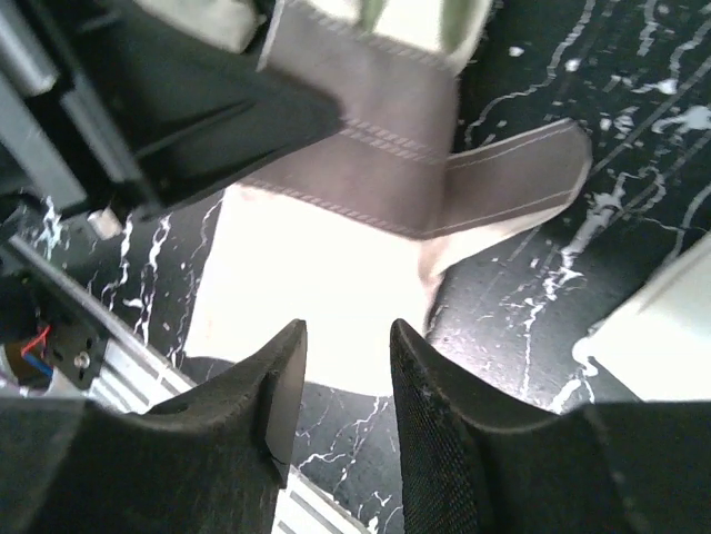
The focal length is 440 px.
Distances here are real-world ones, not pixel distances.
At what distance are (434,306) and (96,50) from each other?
0.188 metres

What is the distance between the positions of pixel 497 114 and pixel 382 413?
0.594ft

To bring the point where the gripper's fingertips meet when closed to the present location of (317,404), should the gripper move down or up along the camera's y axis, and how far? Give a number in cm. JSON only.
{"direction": "down", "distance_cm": 6.8}

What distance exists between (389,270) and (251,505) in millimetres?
158

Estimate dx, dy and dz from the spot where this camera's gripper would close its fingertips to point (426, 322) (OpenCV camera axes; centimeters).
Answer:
(4.1, 0.8, 9.4)

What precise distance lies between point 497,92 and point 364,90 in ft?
0.255

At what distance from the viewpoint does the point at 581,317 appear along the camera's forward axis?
21.1 centimetres

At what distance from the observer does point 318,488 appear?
29.7cm

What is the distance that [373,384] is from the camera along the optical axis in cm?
25.8

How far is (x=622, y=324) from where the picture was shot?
0.195 m

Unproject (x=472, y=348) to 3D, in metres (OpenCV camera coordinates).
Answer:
(0.063, 0.042, 0.237)

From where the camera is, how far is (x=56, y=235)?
1.281 ft

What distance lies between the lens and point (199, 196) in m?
0.166

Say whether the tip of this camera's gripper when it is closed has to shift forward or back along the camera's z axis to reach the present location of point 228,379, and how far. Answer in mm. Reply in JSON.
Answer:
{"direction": "back", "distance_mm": 59}

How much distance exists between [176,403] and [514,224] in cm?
18.5

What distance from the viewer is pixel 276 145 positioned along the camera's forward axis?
0.174m

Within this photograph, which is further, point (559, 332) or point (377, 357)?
point (377, 357)

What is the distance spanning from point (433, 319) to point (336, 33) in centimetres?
15.1

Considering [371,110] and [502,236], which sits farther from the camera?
[502,236]

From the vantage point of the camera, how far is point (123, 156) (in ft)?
0.470

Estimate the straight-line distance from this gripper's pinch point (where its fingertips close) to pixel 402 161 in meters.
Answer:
0.078

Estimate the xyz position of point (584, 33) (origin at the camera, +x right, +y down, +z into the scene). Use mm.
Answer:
(103, -107, 195)

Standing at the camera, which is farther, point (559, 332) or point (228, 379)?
point (559, 332)

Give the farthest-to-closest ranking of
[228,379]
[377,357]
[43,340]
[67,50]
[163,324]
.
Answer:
[43,340], [163,324], [377,357], [67,50], [228,379]

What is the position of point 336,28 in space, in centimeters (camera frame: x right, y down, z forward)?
(-0.8, -9.4, 16.8)

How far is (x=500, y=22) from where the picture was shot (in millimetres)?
209

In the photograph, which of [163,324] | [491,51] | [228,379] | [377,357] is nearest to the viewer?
[228,379]
